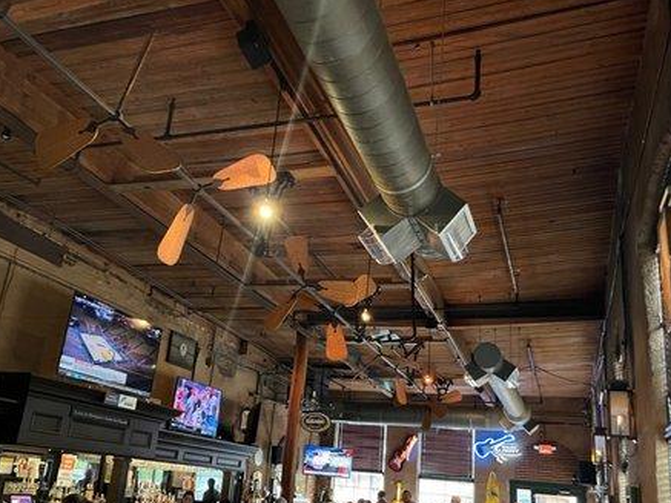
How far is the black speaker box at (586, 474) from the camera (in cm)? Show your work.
Opposite edges: (586, 460), (586, 485)
Actual size ≈ 38.8 cm
Size in pixels = 485 - 460 = 25 px
Focal length ≈ 610 px
Distance from the camera = focal length * actual size / size in pixels = 610 * 38.8 / 25 = 946.7 cm
